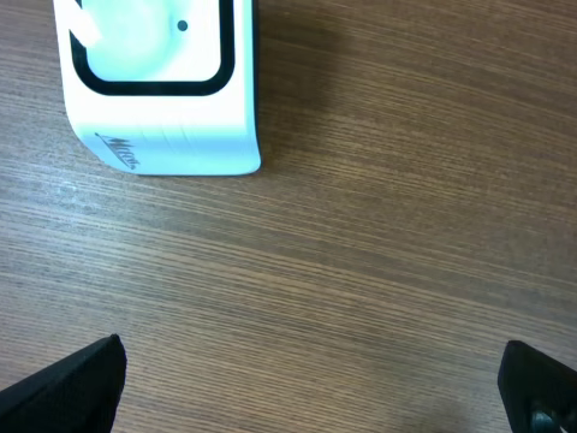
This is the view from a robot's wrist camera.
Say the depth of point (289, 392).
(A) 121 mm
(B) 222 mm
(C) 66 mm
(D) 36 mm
(B)
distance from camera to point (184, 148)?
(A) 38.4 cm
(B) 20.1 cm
(B)
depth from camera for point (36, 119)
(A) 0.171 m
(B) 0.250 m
(B)
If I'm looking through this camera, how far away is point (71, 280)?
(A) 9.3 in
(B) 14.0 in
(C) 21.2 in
(A)
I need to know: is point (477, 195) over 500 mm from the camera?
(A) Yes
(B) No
(B)
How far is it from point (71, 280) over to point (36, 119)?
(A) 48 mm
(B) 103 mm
(B)
